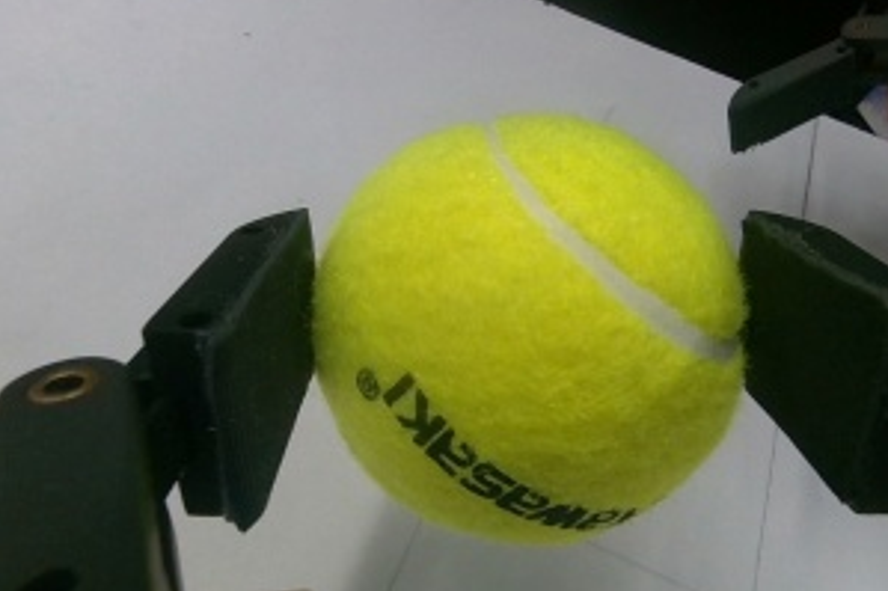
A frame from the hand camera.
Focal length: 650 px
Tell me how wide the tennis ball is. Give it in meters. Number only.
0.064

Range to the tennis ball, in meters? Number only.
0.082

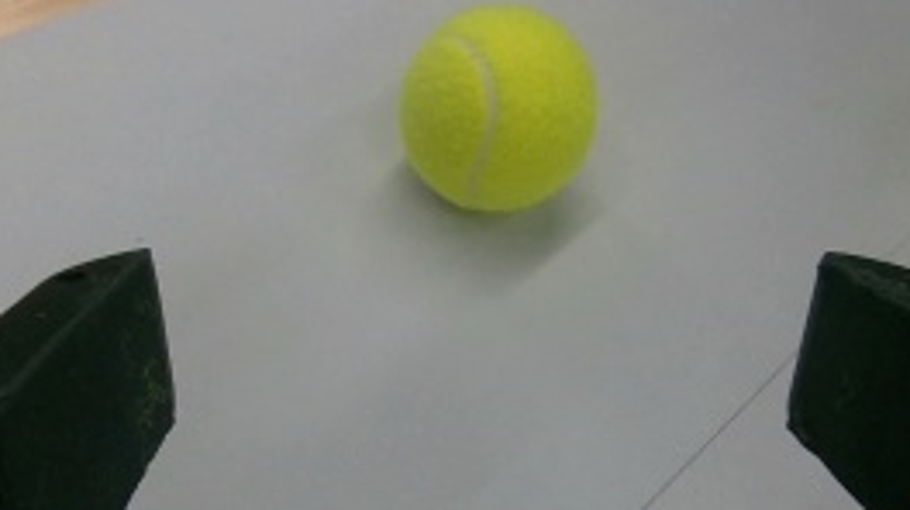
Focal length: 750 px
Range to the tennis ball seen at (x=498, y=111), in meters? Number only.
0.222

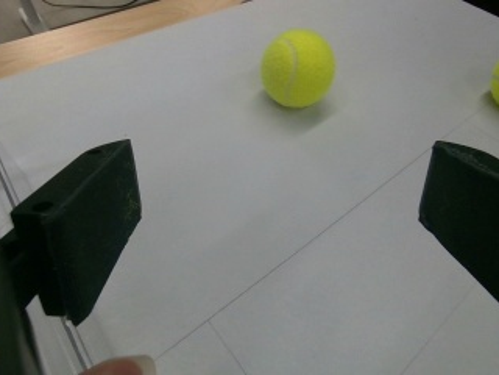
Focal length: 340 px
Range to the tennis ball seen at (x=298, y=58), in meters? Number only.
0.272

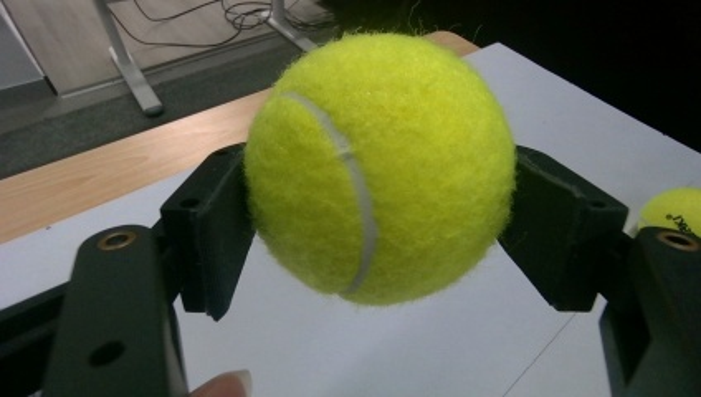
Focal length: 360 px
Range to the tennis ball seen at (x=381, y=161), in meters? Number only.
0.076

